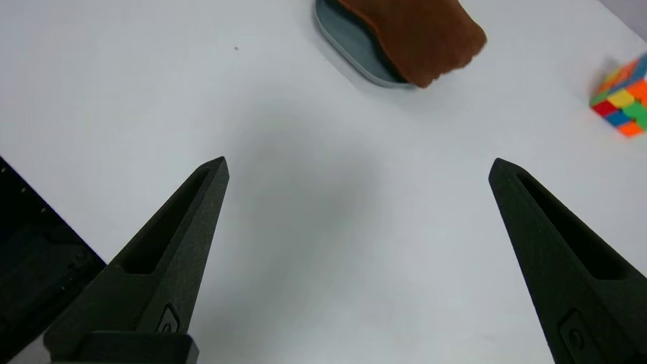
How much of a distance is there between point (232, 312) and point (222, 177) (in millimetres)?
181

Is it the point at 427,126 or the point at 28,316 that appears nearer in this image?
the point at 28,316

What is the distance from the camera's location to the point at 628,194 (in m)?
0.363

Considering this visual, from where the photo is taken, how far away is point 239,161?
0.297 m

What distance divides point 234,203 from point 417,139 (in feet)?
0.597

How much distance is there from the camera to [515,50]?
1.281 feet

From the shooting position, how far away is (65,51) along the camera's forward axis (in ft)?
0.970

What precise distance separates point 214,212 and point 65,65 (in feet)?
0.922

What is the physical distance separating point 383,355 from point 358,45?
0.935ft

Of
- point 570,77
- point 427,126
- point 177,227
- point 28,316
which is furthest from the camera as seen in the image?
point 570,77

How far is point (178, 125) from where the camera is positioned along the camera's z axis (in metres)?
0.296

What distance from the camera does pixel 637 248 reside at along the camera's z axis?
1.136 feet

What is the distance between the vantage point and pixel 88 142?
0.914 feet

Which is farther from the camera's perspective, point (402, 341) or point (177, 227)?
point (402, 341)

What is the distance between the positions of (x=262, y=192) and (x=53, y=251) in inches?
6.13

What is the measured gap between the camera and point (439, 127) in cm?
34.3

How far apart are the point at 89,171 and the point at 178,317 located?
0.813 ft

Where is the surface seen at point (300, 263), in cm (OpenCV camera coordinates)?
(-1.9, 6.6, 28.2)

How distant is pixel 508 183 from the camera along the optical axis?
105 millimetres

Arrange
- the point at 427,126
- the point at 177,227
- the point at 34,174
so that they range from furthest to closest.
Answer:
1. the point at 427,126
2. the point at 34,174
3. the point at 177,227

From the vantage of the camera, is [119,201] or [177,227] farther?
[119,201]

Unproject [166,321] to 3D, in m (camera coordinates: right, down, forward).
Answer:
(-0.034, 0.030, 0.074)

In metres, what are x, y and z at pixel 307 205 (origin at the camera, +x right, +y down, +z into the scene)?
(-0.014, 0.021, 0.297)
